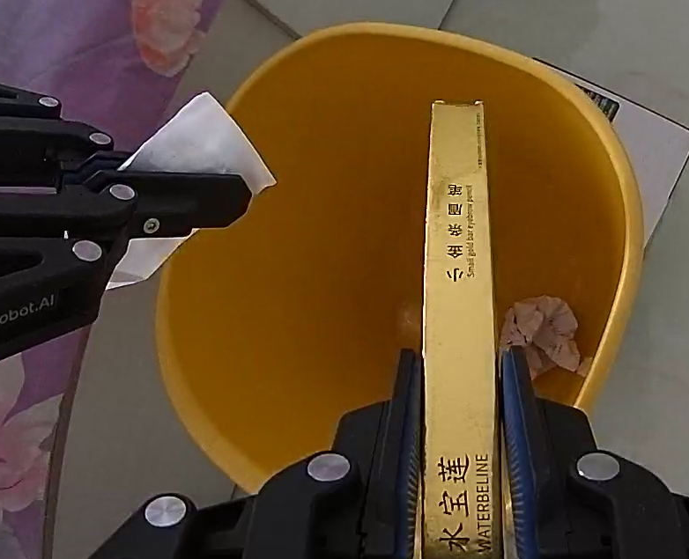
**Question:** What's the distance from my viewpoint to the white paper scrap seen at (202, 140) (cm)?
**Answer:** Looks like 15.1 cm.

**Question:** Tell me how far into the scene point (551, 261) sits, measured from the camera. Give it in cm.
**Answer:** Point (551, 261) sits about 37.2 cm away.

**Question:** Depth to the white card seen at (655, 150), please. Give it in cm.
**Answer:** The white card seen at (655, 150) sits about 37.0 cm away.

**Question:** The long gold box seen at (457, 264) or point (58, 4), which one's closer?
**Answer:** I'd say the long gold box seen at (457, 264).

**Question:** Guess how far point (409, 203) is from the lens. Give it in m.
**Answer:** About 0.417 m.

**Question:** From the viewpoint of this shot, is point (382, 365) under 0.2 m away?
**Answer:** no

